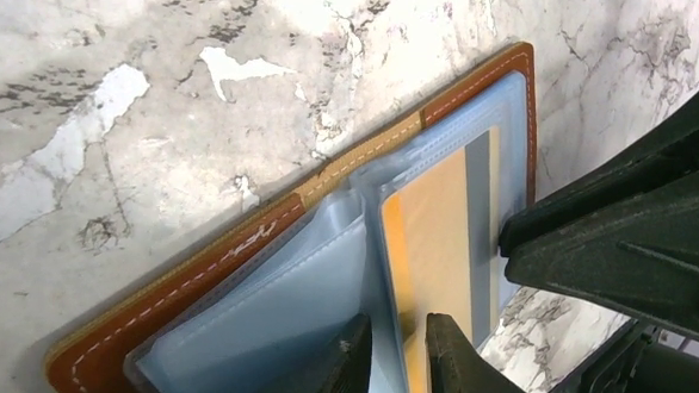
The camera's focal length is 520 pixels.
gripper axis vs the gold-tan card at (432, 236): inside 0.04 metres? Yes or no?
yes
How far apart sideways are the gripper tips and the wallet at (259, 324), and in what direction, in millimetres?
left 29 millimetres
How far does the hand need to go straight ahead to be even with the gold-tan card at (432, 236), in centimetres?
approximately 2.2 centimetres
